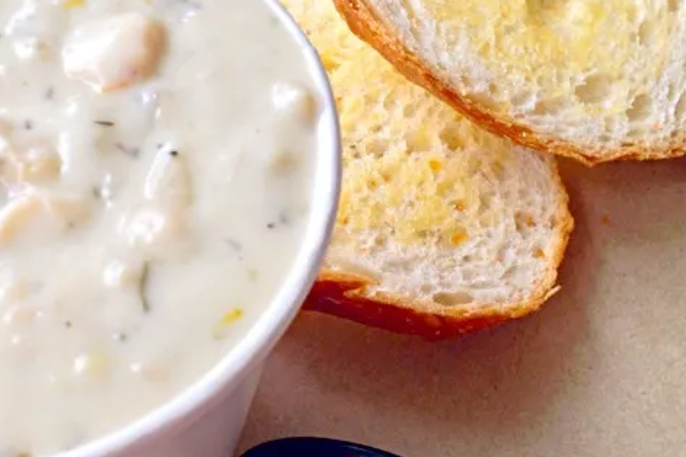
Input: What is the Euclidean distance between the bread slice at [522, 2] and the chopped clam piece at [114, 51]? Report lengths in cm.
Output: 11.7
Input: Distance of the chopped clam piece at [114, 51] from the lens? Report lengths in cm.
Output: 26.1
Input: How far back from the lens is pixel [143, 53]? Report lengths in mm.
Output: 263
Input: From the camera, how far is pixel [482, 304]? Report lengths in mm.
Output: 324
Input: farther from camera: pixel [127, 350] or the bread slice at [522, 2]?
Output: bread slice at [522, 2]
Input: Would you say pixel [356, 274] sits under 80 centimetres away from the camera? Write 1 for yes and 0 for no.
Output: 1
